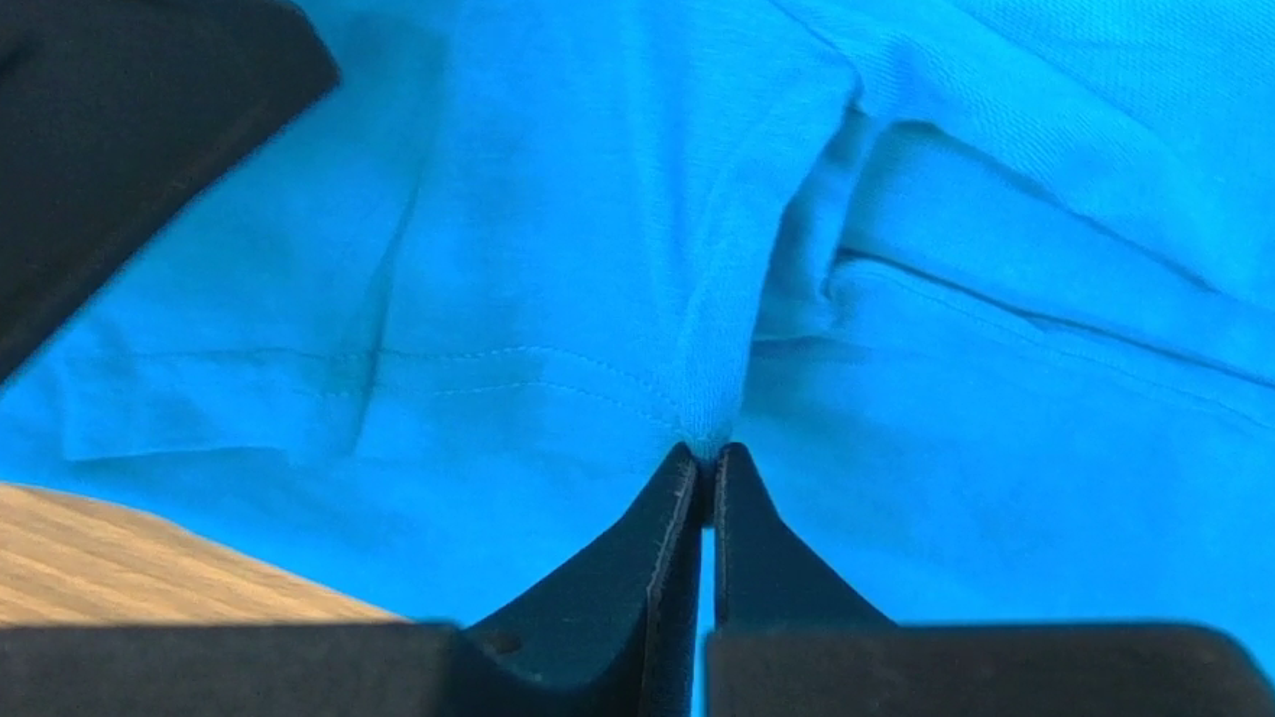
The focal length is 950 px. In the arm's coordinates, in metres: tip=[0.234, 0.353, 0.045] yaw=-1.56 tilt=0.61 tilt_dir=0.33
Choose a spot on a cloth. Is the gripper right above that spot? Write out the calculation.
Cloth: pixel (1027, 162)
Going straight down, the gripper lands at: (739, 429)
Offset right in the picture ~ 0.046 m
Offset up in the picture ~ 0.048 m
Picture right, in the arm's axes = (cos(yaw), sin(yaw)) = (cos(-1.56), sin(-1.56)) = (0.011, -1.000)
Picture up, in the arm's axes = (-sin(yaw), cos(yaw)) = (1.000, 0.011)
Move = offset right * picture right + offset up * picture up = 0.046 * (0.011, -1.000) + 0.048 * (1.000, 0.011) = (0.049, -0.045) m
Goal = tip + move = (0.234, 0.353) + (0.049, -0.045) = (0.283, 0.308) m
Length of the move = sqrt(0.049**2 + (-0.045)**2) = 0.067 m
Lined up (within 0.02 m)? 0.067 >= 0.02, so no
